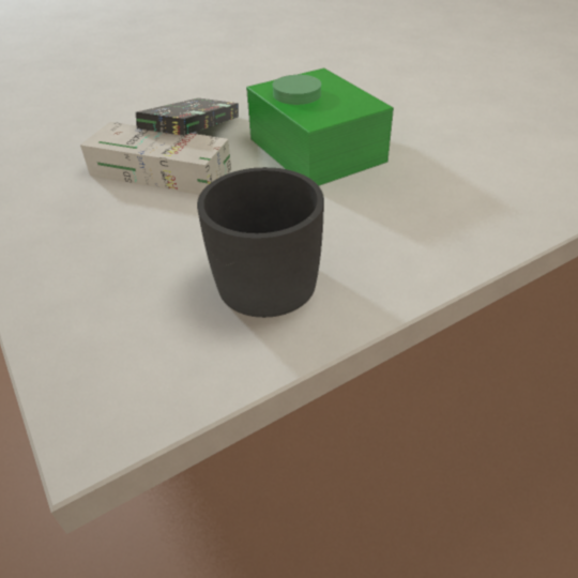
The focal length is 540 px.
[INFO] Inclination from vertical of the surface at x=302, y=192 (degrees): 1°
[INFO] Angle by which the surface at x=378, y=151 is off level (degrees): 90°
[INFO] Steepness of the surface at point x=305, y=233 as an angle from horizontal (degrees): 90°
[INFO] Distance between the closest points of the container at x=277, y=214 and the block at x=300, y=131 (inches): 3.6 inches
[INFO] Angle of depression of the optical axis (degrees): 43°
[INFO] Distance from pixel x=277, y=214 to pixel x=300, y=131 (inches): 4.2 inches
